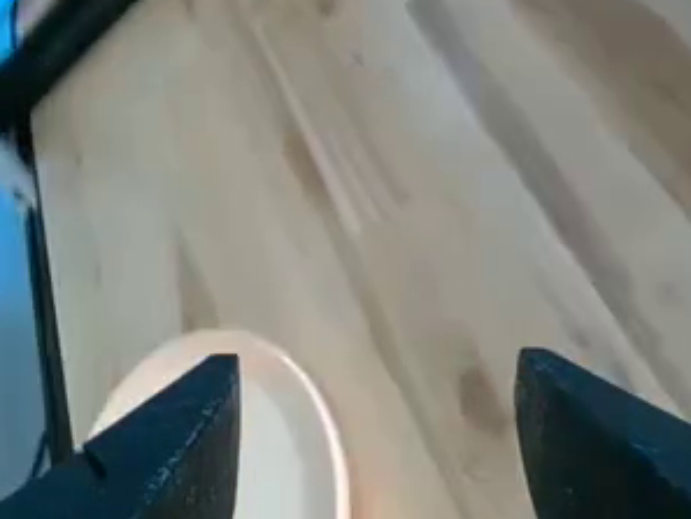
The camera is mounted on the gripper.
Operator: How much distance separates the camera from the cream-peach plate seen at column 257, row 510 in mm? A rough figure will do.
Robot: approx. 364 mm
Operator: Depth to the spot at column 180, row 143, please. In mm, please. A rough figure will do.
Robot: approx. 513 mm
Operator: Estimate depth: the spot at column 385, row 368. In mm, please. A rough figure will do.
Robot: approx. 354 mm
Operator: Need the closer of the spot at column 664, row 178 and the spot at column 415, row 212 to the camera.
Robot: the spot at column 664, row 178
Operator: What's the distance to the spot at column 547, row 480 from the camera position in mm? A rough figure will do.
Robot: approx. 95 mm
